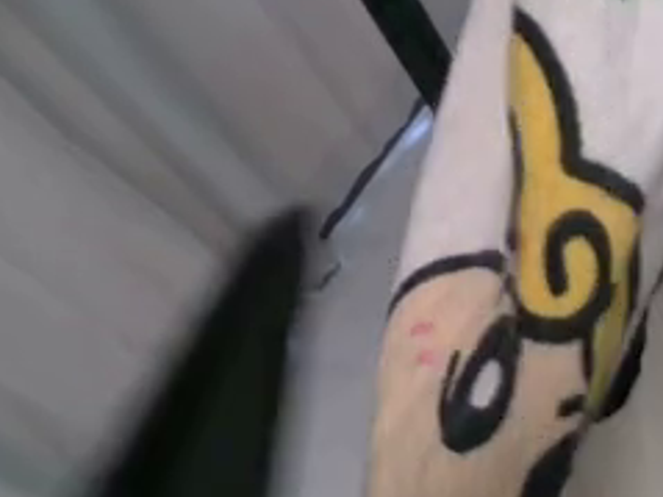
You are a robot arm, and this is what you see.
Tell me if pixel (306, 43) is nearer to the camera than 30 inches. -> no
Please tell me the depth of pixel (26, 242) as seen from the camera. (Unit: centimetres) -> Its depth is about 138.4 centimetres.
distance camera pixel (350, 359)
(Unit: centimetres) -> It's 148.6 centimetres away.
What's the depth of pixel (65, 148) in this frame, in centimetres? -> It's roughly 136.1 centimetres from the lens.
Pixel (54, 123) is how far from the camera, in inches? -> Its depth is about 52.3 inches.
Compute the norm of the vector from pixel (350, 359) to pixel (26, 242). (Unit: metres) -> I get 0.528 metres.
